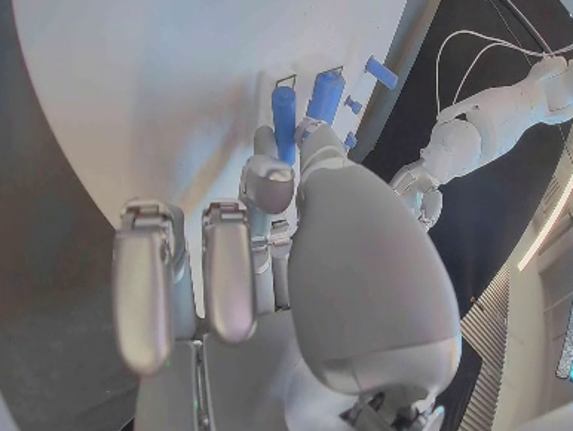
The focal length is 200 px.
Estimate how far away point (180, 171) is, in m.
0.10
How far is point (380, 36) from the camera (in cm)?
23.0
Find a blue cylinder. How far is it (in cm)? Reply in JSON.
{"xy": [328, 86], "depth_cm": 14.3}
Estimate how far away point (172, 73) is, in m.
0.07
